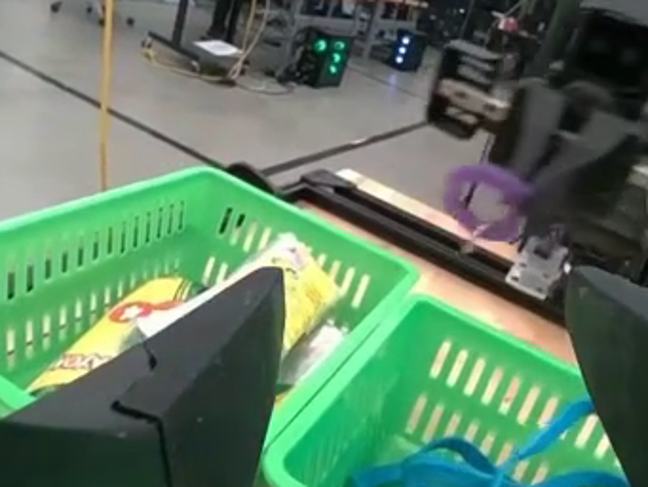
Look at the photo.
Listing them right to left as the camera sees them, which should I name first, the purple coil seen at (483, 175) or the yellow packet seen at (111, 335)?
The purple coil
Of the yellow packet seen at (111, 335) or the purple coil seen at (483, 175), which one would someone be wrong to call the one on the left in this photo?
The purple coil
Cutting a taut straight cable from the camera to each object, which object, the yellow packet seen at (111, 335) or the purple coil seen at (483, 175), gets the shorter cable?
The yellow packet
